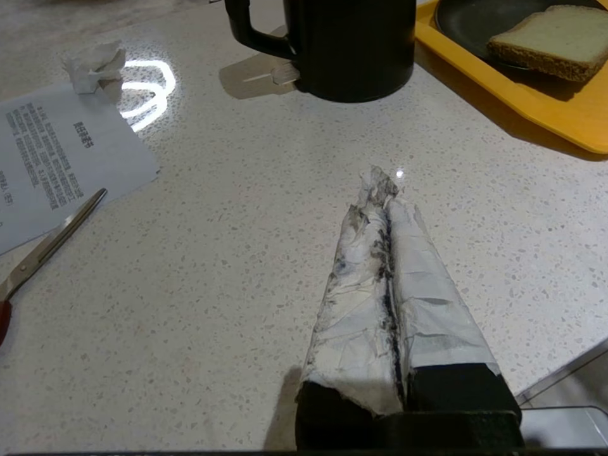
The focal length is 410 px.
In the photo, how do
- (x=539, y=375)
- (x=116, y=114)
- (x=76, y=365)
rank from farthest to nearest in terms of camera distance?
1. (x=116, y=114)
2. (x=76, y=365)
3. (x=539, y=375)

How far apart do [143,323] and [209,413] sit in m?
0.09

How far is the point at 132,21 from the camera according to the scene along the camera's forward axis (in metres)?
0.68

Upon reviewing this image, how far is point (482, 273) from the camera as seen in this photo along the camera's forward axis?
30.4 cm

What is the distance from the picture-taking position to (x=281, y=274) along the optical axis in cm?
33.1

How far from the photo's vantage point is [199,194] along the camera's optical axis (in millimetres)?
400

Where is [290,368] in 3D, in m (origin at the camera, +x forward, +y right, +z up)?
(0.284, -0.009, -0.096)

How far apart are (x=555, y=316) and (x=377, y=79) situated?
28.4 centimetres

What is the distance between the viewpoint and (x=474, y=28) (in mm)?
484

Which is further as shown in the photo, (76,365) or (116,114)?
(116,114)

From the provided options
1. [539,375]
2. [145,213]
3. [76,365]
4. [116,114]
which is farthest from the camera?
[116,114]

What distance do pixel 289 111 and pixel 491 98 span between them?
21.7 cm

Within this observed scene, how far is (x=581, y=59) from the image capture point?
385 millimetres

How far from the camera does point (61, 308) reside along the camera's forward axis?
34.7 centimetres

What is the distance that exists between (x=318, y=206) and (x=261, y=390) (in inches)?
6.31

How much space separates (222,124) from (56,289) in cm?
22.1

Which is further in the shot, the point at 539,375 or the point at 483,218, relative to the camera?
the point at 483,218

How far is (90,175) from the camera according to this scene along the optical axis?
44.0 cm

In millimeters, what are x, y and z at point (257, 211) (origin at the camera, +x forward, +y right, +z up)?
(375, -41, 15)

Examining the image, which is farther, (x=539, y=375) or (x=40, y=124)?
(x=40, y=124)

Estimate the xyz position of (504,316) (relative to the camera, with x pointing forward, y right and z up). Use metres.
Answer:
(0.281, 0.142, -0.063)

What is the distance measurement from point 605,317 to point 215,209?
0.32 meters

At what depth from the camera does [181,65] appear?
1.770 ft
